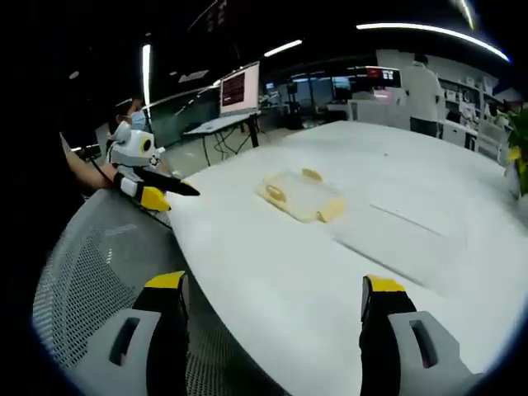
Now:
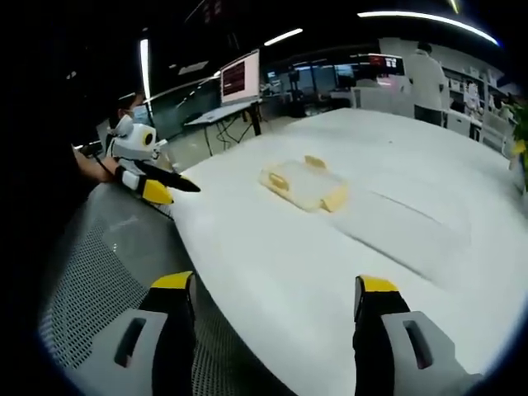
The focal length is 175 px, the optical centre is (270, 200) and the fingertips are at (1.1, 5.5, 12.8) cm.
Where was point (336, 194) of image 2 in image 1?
[331, 205]
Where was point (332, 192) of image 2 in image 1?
[328, 204]
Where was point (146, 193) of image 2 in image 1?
[144, 200]
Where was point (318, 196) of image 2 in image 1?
[314, 208]
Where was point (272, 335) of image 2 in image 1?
[272, 342]
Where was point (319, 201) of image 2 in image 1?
[315, 213]
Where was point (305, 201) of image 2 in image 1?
[301, 212]
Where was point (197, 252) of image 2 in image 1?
[196, 260]
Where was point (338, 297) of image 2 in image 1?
[337, 304]
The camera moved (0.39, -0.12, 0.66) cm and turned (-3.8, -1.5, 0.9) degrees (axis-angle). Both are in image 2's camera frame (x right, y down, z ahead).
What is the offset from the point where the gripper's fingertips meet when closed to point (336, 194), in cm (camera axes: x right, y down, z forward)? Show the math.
In image 1: (331, 205)
Lens distortion: small
With the camera's turn undone = (331, 205) rotated by (3.8, 1.5, -0.9) degrees = (336, 192)
Shift in y = 192 - 194 = -2 px, too small to triangulate
Depth ≈ 28.4 cm
Right of the camera ≈ 11.2 cm
Down from the camera ≈ -1.1 cm
From the fingertips = (right, down, depth) - fingertips = (11.2, -1.1, 28.4) - (1.1, 5.5, 12.8) = (10.1, -6.6, 15.6) cm
Between the fingers? no
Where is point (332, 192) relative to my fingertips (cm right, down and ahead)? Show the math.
In image 1: (328, 204)
Lens distortion: small
With the camera's turn undone = (328, 204) rotated by (3.8, 1.5, -0.9) degrees = (333, 191)
Shift in x = 333 - 332 = 1 px, too small to triangulate
Depth ≈ 28.9 cm
Right of the camera ≈ 10.8 cm
Down from the camera ≈ -1.4 cm
From the fingertips = (right, down, depth) - fingertips = (10.8, -1.4, 28.9) - (1.1, 5.5, 12.8) = (9.7, -6.9, 16.1) cm
Between the fingers? no
